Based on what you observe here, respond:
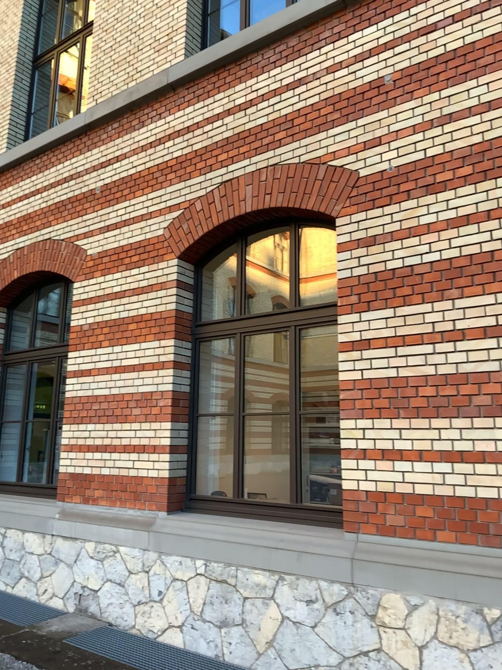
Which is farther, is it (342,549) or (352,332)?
(352,332)

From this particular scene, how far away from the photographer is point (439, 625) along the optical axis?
332 cm

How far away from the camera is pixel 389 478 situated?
3.76 m

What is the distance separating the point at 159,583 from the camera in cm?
458

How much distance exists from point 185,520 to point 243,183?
2962 millimetres

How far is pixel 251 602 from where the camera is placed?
13.5 ft

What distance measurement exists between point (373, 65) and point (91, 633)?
5069mm

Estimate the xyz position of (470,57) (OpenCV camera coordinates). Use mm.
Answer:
(1553, -1900, 3910)

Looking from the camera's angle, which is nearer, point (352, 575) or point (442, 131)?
point (352, 575)

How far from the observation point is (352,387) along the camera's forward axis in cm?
402

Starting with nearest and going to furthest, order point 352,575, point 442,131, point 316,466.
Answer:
point 352,575 < point 442,131 < point 316,466

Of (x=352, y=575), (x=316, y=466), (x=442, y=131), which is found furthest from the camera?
(x=316, y=466)

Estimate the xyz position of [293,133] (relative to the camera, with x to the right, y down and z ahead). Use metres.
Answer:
(0.37, -1.67, 4.78)

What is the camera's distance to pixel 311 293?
471 cm

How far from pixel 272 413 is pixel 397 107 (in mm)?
2645

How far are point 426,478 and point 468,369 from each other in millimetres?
764

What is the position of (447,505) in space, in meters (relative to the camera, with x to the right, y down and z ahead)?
(1.25, 1.12, 3.51)

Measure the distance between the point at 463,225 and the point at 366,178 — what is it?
87 cm

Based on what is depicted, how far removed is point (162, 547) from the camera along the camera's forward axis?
4.65 metres

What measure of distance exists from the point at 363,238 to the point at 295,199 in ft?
2.50

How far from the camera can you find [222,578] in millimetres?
4285

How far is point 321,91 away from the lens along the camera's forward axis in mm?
4691
